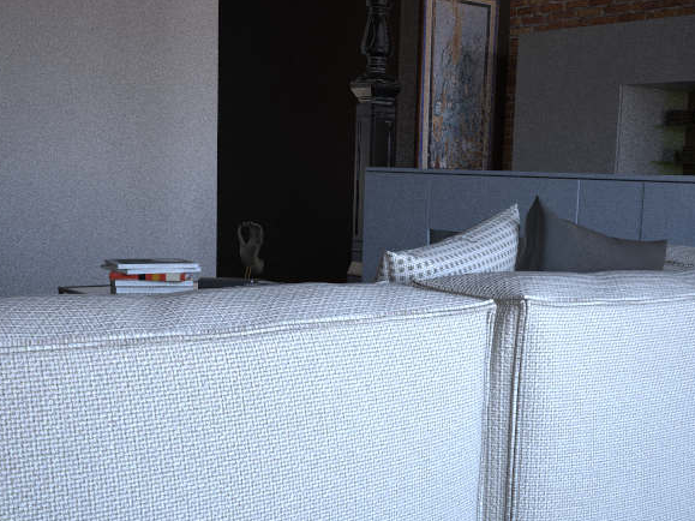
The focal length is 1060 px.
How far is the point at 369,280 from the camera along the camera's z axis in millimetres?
5182

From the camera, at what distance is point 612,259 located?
82.5 inches

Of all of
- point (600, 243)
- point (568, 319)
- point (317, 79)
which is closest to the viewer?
point (568, 319)

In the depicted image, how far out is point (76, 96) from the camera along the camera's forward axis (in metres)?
6.53

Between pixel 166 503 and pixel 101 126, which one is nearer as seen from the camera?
pixel 166 503

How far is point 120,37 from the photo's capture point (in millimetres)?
6662

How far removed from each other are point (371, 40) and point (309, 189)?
359 cm

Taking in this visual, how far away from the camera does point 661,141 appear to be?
709cm

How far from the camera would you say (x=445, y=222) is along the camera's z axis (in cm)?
472

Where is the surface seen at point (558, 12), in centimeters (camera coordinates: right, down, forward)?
(160, -187, 815)

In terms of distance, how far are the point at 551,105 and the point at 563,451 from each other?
5944mm

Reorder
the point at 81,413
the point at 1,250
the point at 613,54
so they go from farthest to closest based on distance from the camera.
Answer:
the point at 613,54
the point at 1,250
the point at 81,413

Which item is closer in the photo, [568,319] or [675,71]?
[568,319]

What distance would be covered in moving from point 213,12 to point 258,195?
275 centimetres

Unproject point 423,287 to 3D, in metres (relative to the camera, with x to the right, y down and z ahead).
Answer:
(0.12, 0.04, 1.71)

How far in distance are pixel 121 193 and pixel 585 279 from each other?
5.32 meters

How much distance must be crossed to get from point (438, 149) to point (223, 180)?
264 centimetres

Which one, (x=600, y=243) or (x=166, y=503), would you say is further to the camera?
(x=600, y=243)

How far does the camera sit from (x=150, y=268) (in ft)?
11.3

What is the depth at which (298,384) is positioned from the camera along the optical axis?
1.30 metres

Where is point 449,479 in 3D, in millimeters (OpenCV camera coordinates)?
(141, 303, 1453)

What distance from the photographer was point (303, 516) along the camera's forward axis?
4.20 ft

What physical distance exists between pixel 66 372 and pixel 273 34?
8.42 metres
